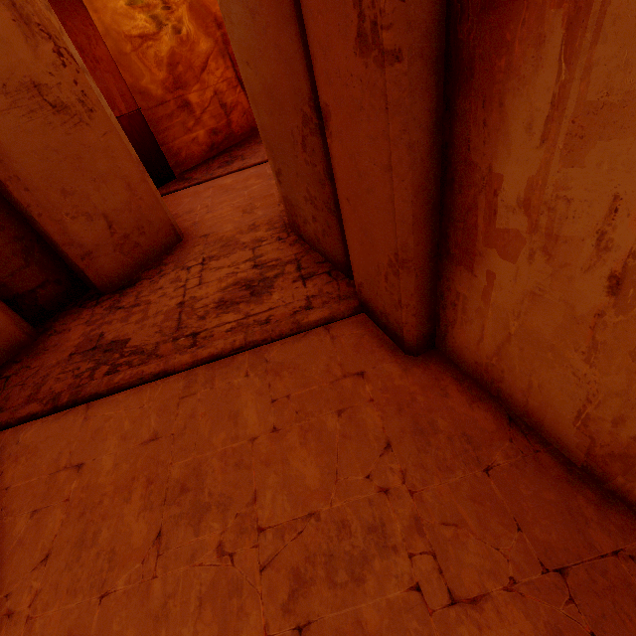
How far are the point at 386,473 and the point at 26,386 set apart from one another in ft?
15.7

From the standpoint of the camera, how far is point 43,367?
14.6ft

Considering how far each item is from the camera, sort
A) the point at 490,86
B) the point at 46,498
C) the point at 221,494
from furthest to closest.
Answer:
the point at 46,498, the point at 221,494, the point at 490,86

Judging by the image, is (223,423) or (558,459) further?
(223,423)

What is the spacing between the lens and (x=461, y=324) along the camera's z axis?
261 centimetres

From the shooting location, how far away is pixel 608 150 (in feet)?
4.01

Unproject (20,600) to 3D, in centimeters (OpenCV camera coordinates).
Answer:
(-225, 214, 240)

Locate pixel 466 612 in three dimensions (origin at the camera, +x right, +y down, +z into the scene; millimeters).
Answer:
(852, 1689, 1823)

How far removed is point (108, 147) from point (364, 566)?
636 cm

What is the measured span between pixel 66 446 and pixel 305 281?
3.30m

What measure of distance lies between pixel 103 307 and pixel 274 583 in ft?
16.1

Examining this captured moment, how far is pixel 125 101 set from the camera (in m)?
8.35

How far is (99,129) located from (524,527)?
691 cm

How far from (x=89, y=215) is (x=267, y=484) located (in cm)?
499

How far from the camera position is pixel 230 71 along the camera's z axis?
415 inches

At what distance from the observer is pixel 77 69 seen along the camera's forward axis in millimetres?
4504

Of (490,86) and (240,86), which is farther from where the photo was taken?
(240,86)

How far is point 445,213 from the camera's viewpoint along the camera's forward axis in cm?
216

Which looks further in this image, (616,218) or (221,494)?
(221,494)

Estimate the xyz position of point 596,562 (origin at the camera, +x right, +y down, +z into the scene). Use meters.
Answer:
(1.62, 1.42, 1.84)

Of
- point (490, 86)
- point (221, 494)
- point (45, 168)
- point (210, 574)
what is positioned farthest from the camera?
point (45, 168)

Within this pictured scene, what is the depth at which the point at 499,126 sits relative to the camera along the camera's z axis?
5.09 feet

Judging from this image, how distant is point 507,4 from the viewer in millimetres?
1286
